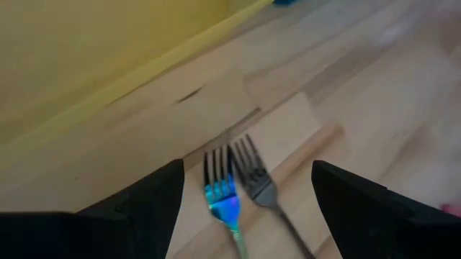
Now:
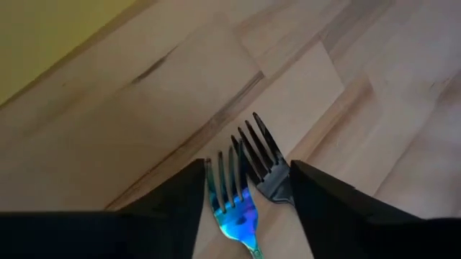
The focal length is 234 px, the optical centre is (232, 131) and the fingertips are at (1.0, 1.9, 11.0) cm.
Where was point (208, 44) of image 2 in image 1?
[225, 85]
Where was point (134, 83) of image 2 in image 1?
[176, 103]
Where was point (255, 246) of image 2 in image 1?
[236, 229]
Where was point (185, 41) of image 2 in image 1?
[210, 82]
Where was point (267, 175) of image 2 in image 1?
[253, 182]
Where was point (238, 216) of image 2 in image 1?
[225, 200]
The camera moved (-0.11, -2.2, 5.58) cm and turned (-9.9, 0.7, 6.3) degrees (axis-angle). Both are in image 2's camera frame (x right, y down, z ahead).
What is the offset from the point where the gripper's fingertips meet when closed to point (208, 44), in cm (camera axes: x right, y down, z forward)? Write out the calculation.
Same point in image 1: (225, 85)
Lens distortion: small
Corrected for the turn = (225, 85) rotated by (9.9, -0.7, -6.3) degrees = (214, 42)
Disparity in x = 214 - 208 = 6 px, too small to triangulate
Depth: about 12.4 cm
Right of the camera = (x - centre x) * depth / focal length = (208 - 232) * 12.4 / 234 = -1.3 cm
Down from the camera = (y - centre y) * depth / focal length = (44 - 131) * 12.4 / 234 = -4.6 cm
Offset = (right, down, depth) - fingertips = (-1.3, -4.6, 12.4) - (1.0, 1.9, 11.0) = (-2.3, -6.5, 1.4) cm
Is that point where the fingertips would close? no
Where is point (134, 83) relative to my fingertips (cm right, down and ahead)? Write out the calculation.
Same point in image 1: (176, 103)
Lens distortion: small
Corrected for the turn = (176, 103) rotated by (9.9, -0.7, -6.3) degrees = (166, 67)
Disparity in x = 166 - 134 = 32 px
Pixels from centre = 166 - 232 = -66 px
Depth = (focal length * move right - pixels from centre * move ahead) / disparity = (234 * (-0.11) - (-66) * 5.58) / 32 = (-25.74 - (-368.28)) / 32 = 342.54 / 32 = 10.7 cm
Right of the camera = (x - centre x) * depth / focal length = (134 - 232) * 10.7 / 234 = -4.5 cm
Down from the camera = (y - centre y) * depth / focal length = (83 - 131) * 10.7 / 234 = -2.2 cm
Offset = (right, down, depth) - fingertips = (-4.5, -2.2, 10.7) - (1.0, 1.9, 11.0) = (-5.5, -4.1, -0.3) cm
Is that point where the fingertips would close? no
